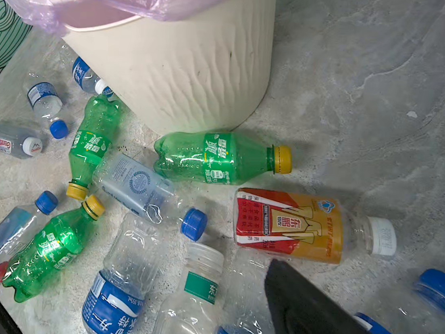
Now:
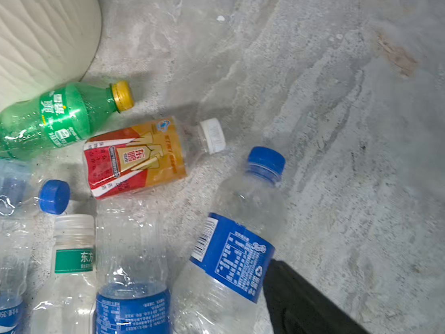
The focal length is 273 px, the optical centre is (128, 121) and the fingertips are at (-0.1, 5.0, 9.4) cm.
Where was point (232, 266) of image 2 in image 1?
out of view
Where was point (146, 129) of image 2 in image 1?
[305, 202]
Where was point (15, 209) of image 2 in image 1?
[162, 221]
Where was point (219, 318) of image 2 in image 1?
out of view
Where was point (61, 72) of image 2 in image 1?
[225, 118]
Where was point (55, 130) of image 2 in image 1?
[212, 169]
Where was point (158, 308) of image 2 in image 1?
out of view
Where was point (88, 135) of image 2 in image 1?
[238, 183]
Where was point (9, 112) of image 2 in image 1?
[172, 138]
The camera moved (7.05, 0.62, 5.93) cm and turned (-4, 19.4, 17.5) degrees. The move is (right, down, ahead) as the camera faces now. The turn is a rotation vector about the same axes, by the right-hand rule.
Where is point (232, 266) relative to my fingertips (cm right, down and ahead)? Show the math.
Same point in image 1: out of view, so can't triangulate
Depth ≈ 20.3 cm
Right of the camera ≈ 7.6 cm
Down from the camera ≈ 10.1 cm
From the fingertips = (right, down, depth) − fingertips = (7.6, 10.1, 20.3) − (-0.1, 5.0, 9.4) = (7.7, 5.1, 10.9) cm
Between the fingers? no
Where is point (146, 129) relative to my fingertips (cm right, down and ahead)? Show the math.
Same point in image 1: (305, 202)
Lens distortion: small
With the camera's turn undone = (305, 202) rotated by (4, -19.4, -17.5) degrees = (204, 137)
Disparity in x = 204 − 146 = 58 px
Pixels from centre = 204 − 128 = 76 px
Depth = (focal length × move right − pixels from centre × move ahead) ÷ disparity = (273 × 7.05 − 76 × 5.93) ÷ 58 = (1924.65 − 450.68) ÷ 58 = 1473.97 ÷ 58 = 25.4 cm
Right of the camera = (x − centre x) × depth ÷ focal length = (146 − 128) × 25.4 ÷ 273 = 1.7 cm
Down from the camera = (y − centre y) × depth ÷ focal length = (129 − 121) × 25.4 ÷ 273 = 0.7 cm
From the fingertips = (right, down, depth) − fingertips = (1.7, 0.7, 25.4) − (-0.1, 5.0, 9.4) = (1.8, -4.3, 16.0) cm
Between the fingers? no
